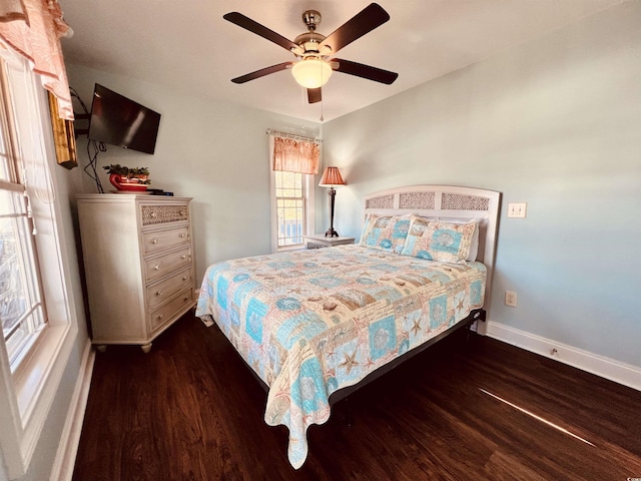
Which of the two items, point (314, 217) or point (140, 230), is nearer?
point (140, 230)

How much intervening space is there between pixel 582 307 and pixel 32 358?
3.39 meters

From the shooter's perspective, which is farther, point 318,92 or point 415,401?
point 318,92

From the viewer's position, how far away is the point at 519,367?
199 centimetres

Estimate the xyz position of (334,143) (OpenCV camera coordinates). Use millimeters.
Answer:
(207, -1482, 4023)

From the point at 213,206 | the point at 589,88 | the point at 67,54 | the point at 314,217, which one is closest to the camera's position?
the point at 589,88

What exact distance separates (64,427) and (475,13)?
3380 mm

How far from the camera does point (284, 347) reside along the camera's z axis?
3.76 ft

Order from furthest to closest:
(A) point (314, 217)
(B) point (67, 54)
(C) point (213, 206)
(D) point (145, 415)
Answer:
(A) point (314, 217) > (C) point (213, 206) > (B) point (67, 54) > (D) point (145, 415)

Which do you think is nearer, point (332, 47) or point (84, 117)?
point (332, 47)

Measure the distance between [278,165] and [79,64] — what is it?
2.15 m

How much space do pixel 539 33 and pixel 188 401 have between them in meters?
3.59

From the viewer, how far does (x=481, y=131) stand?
2.40m

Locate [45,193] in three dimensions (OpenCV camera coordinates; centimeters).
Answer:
(-157, -27, 149)

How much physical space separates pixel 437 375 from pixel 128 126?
342cm

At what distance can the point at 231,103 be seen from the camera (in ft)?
10.8

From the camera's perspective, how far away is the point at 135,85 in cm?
266

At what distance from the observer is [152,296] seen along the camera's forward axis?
223cm

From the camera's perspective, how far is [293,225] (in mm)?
4164

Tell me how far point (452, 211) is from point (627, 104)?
4.19 feet

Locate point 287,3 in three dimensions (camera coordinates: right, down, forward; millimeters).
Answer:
(-205, -1493, 1653)

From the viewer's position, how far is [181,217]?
271 cm

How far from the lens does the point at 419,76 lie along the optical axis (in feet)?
8.65
